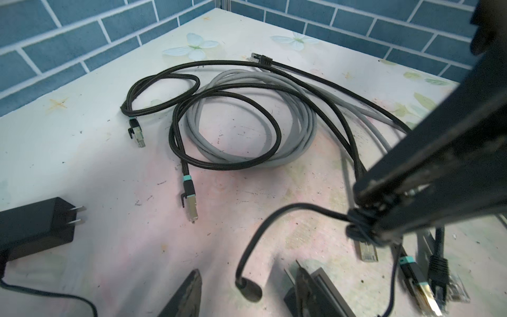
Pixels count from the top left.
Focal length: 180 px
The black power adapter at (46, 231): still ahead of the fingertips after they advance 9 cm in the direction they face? no
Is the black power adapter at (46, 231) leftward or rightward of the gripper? Left, judging by the image.
